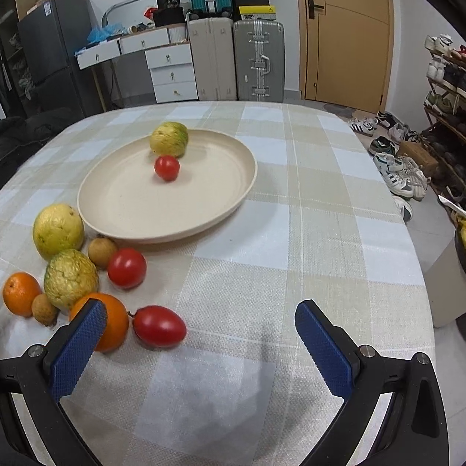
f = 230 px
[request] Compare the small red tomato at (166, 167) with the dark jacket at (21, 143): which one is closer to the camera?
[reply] small red tomato
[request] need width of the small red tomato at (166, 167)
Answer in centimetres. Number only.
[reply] 2.8
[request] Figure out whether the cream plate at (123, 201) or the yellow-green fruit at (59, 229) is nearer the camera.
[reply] yellow-green fruit
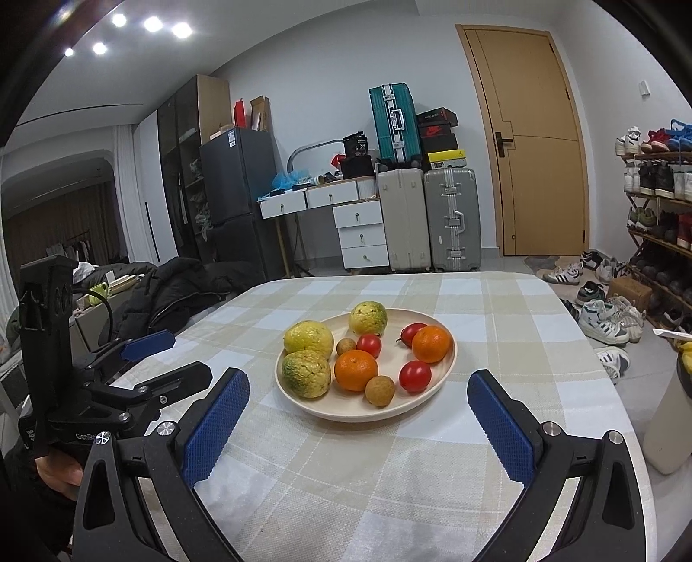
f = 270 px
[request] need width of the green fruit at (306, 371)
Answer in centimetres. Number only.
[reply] 4.6
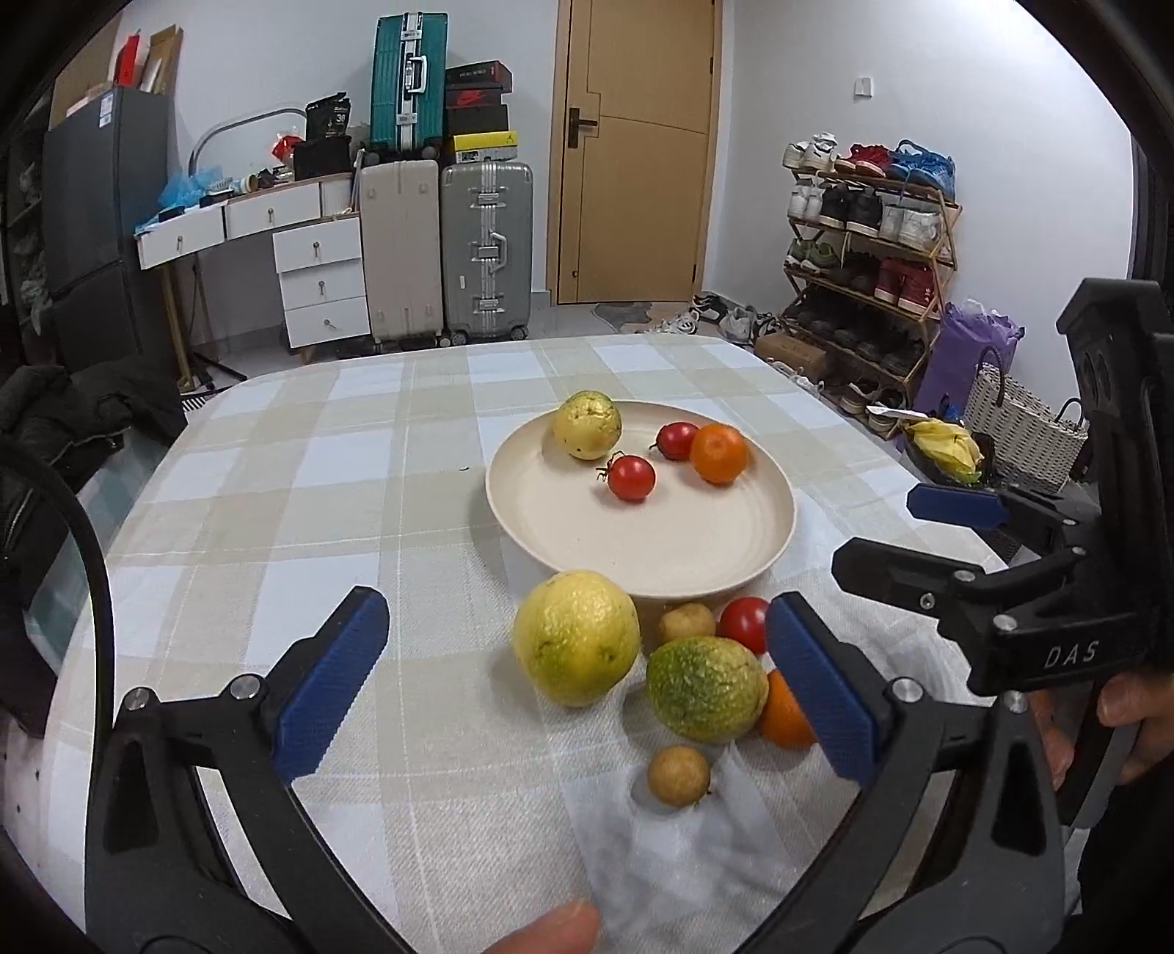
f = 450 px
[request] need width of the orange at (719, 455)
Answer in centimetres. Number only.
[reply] 4.3
